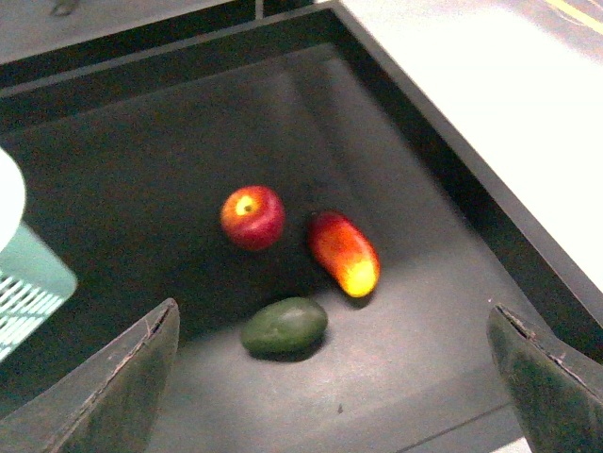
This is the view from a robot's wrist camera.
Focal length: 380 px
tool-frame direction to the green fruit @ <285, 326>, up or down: down
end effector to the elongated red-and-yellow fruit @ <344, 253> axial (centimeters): 29
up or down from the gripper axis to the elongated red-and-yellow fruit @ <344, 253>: down
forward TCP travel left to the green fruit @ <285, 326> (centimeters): 21
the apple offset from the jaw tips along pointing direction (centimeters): 32
